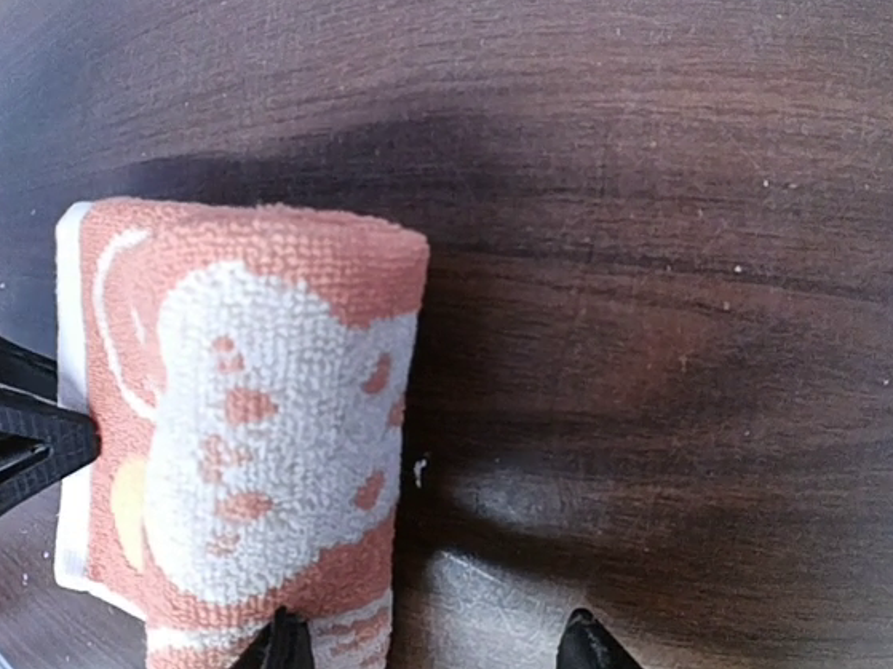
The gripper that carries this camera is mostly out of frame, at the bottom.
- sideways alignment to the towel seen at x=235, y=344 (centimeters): 2.6 to the left
